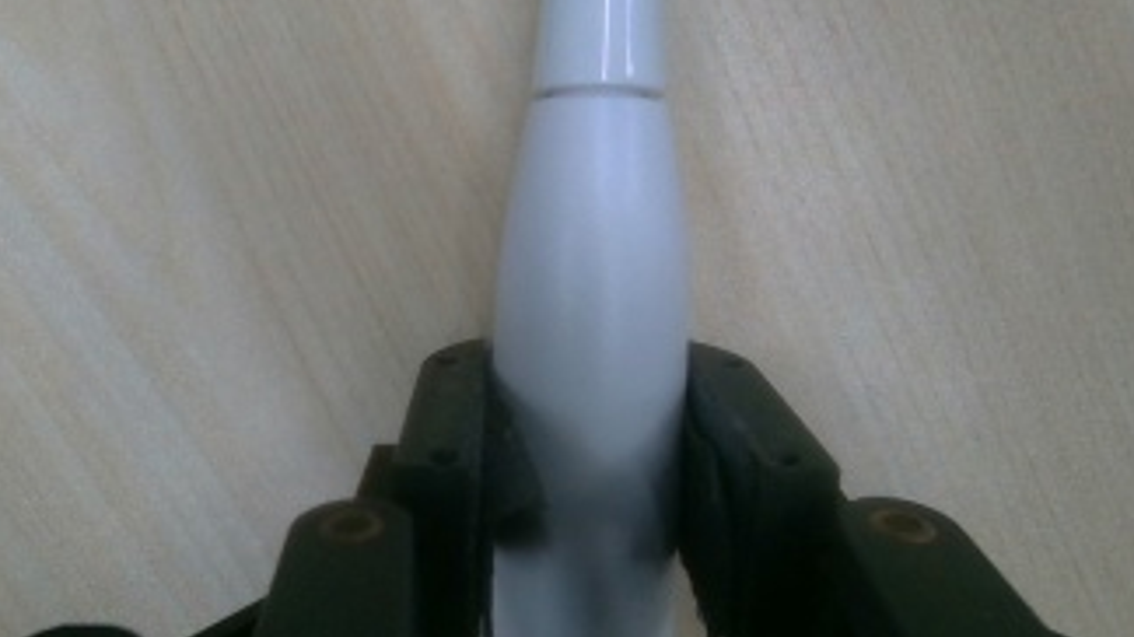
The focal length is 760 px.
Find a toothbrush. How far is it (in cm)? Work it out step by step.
Position in the image: (589, 285)
Endpoints: (494, 348), (683, 352)
Size in pixels = sqrt((683 - 494)**2 + (352 - 348)**2) = 189 px
True size ~ 2.1 cm
Depth = focal length * true size / size in pixels = 760 * 2.1 / 189 = 8.4 cm
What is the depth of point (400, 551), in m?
0.066
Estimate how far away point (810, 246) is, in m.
0.108
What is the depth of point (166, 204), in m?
0.109
